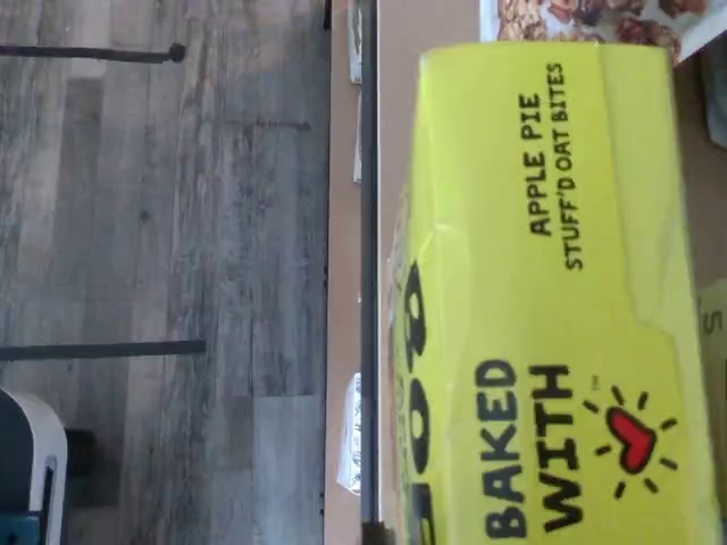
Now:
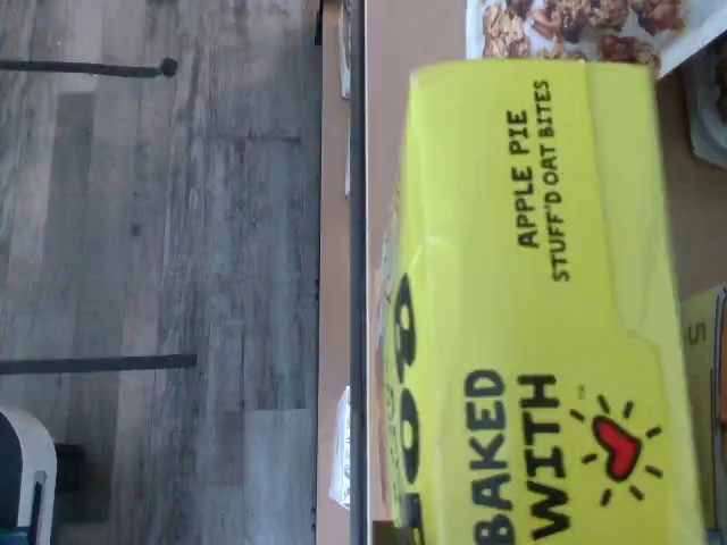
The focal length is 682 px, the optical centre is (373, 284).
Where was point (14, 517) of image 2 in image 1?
[26, 501]
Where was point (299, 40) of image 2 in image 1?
[308, 23]
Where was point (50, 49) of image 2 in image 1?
[59, 34]
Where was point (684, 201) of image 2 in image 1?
[700, 188]
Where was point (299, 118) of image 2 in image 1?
[307, 104]
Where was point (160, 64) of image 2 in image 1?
[169, 49]
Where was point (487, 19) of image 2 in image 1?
[503, 2]
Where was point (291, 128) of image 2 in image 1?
[300, 114]
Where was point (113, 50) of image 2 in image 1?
[121, 35]
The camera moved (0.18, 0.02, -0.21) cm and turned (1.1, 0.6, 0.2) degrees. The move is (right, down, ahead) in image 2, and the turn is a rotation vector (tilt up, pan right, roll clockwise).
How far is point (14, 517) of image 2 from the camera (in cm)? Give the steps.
Same point in image 1: (26, 501)
Lens distortion: small
Without the rotation = (26, 501) rotated by (-1.1, -0.6, -0.2) degrees = (16, 518)
Disparity in x = 16 - 14 = 2 px, too small to triangulate
Estimated depth ~ 59.9 cm
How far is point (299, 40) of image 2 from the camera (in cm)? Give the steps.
Same point in image 1: (308, 23)
Lens distortion: small
Without the rotation = (308, 23) rotated by (-1.1, -0.6, -0.2) degrees = (300, 38)
Disparity in y = 38 - 40 = -2 px, too small to triangulate
Estimated depth ~ 114.2 cm
